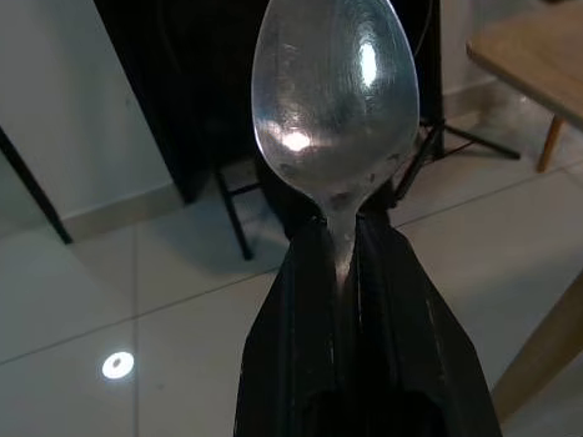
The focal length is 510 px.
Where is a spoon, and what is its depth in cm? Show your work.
Pixel: (332, 76)
Endpoints: (268, 162), (410, 154)
Size in the image = √((410 − 268)² + (162 − 154)²) = 142 px
Physical size ≈ 3.3 cm
Distance from the camera = focal length × physical size ÷ size in the image = 510 × 3.3 ÷ 142 = 11.9 cm
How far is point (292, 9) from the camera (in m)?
0.125
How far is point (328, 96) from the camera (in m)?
0.115
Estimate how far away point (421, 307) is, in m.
0.074
